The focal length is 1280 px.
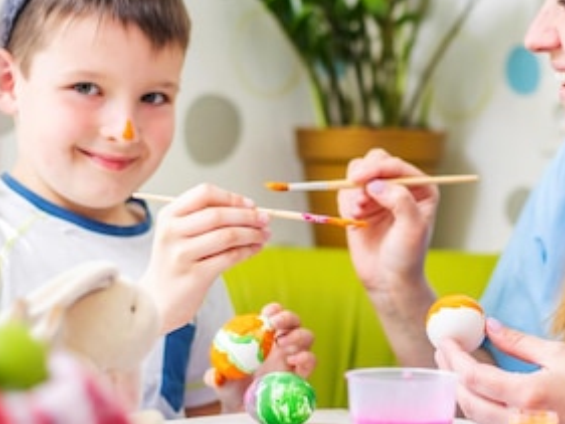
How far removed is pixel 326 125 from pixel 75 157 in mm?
1029

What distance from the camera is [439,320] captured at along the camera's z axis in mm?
1547

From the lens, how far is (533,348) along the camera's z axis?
144 cm

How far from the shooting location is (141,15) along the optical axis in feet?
6.01

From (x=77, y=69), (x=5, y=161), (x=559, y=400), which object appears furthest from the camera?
(x=5, y=161)

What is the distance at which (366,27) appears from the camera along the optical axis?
281cm

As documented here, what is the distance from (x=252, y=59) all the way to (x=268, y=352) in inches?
46.4

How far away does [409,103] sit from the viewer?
293 centimetres

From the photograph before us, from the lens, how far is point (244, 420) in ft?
5.31

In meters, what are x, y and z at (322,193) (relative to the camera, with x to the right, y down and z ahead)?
(0.09, -0.04, 2.74)

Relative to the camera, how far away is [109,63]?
5.96 feet

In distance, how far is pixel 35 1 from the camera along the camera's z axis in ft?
6.12

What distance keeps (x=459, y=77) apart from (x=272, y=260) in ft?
2.43

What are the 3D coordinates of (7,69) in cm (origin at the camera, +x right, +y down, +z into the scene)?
(-40, -21, 191)

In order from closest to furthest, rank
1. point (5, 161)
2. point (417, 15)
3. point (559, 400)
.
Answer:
1. point (559, 400)
2. point (5, 161)
3. point (417, 15)

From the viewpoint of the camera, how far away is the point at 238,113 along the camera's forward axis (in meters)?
2.73

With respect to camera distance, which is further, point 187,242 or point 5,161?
point 5,161

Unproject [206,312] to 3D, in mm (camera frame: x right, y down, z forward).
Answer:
(-118, 157, 2040)

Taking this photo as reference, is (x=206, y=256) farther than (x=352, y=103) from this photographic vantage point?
No

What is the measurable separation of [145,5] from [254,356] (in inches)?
21.0

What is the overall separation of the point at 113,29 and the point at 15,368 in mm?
1047

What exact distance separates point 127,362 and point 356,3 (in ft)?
5.72

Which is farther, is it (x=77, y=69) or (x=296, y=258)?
(x=296, y=258)
